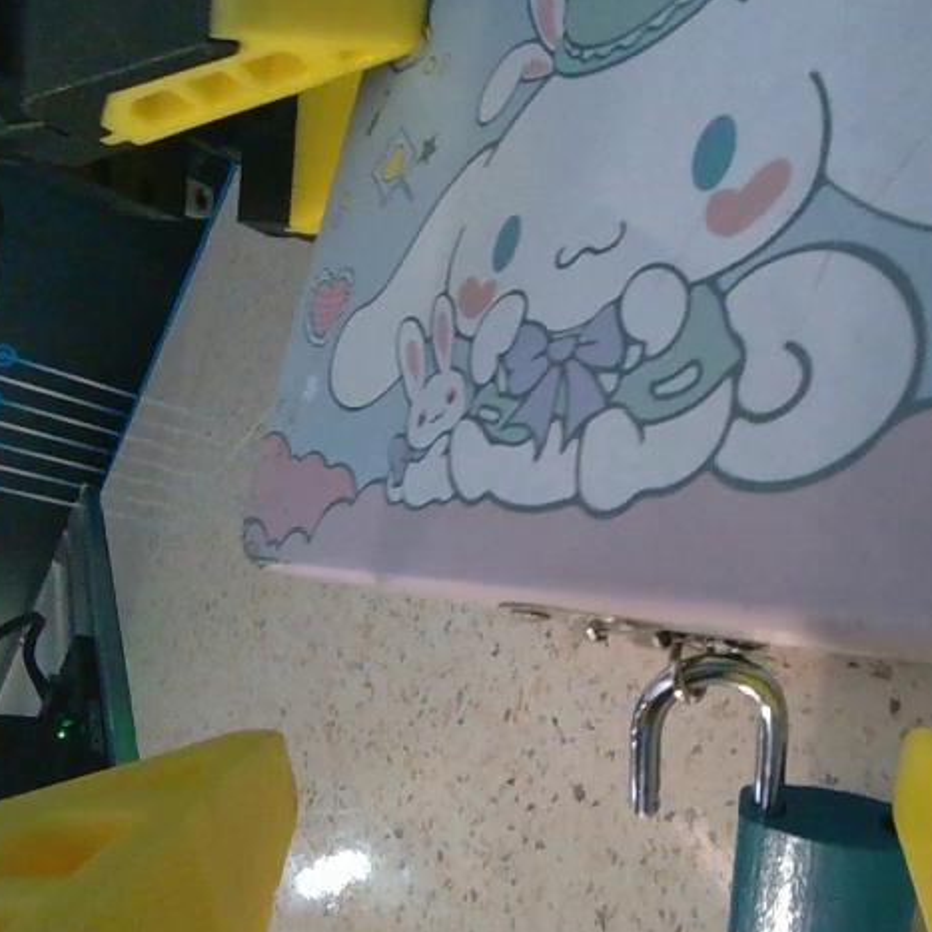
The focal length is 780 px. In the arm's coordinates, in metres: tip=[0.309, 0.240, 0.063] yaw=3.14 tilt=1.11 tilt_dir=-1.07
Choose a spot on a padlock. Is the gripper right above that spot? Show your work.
Padlock: pixel (821, 869)
Going straight down, the gripper lands at: (747, 781)
Error right in the image ~ 0.011 m
Error up in the image ~ -0.011 m
Image right, in the arm's axes = (cos(yaw), sin(yaw)) = (cos(3.14), sin(3.14)) = (-1.000, 0.002)
Image up, in the arm's axes = (-sin(yaw), cos(yaw)) = (-0.002, -1.000)
Move = error right * image right + error up * image up = 0.011 * (-1.000, 0.002) + (-0.011) * (-0.002, -1.000) = (-0.011, 0.011) m
Goal = tip + move = (0.309, 0.240) + (-0.011, 0.011) = (0.298, 0.251) m
Length of the move = sqrt((-0.011)**2 + 0.011**2) = 0.016 m
Lined up (within 0.02 m)? 0.016 < 0.02, so yes
